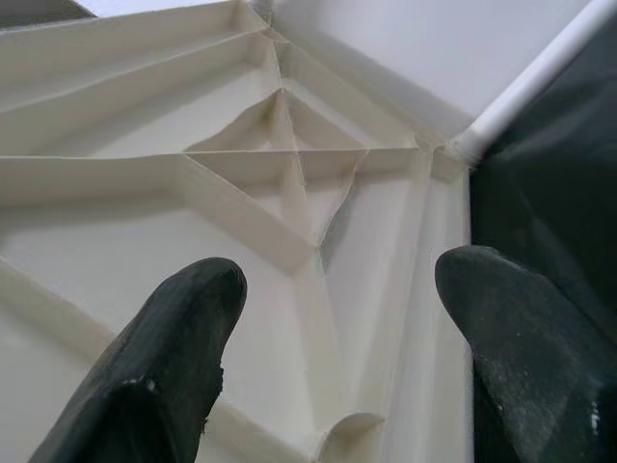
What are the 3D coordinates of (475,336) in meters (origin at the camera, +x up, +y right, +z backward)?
(-0.024, 0.037, -0.085)

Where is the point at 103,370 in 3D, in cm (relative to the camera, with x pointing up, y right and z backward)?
(-2.3, -3.2, -6.1)

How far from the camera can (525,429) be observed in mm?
67

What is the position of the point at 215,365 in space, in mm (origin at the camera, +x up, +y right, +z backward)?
(-30, -20, -85)

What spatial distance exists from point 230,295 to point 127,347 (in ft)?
0.107

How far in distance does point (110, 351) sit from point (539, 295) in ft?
0.247

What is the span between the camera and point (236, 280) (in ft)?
0.321

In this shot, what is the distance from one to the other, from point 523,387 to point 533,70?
20.11 inches

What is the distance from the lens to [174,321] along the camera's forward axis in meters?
0.066

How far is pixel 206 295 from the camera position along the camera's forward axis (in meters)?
0.077

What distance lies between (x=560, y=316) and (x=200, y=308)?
0.204ft

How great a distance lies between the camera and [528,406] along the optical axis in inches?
2.62

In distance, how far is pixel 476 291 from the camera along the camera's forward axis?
8.6 cm

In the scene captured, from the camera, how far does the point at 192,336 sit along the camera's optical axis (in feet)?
0.228

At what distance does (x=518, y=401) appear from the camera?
7.0cm

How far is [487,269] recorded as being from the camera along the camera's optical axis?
0.082 m
